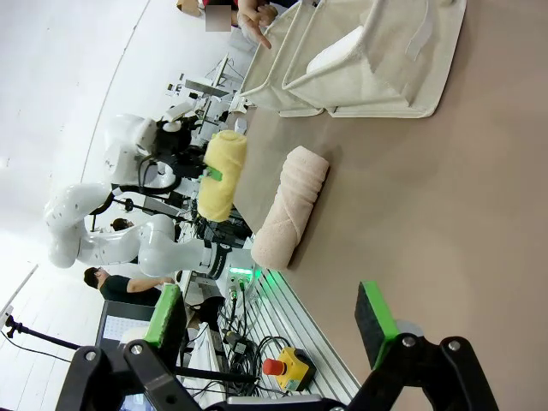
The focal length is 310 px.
> Am I right that the spot at pixel column 260, row 113 is closer to the camera than the spot at pixel column 78, row 56, or not? (yes/no)
Yes.
> I need to know which is nearer the camera, the spot at pixel column 341, row 63 or the spot at pixel column 276, row 331.
The spot at pixel column 341, row 63.
> hey which is further back, the spot at pixel column 173, row 134 or the spot at pixel column 55, row 299
The spot at pixel column 55, row 299.
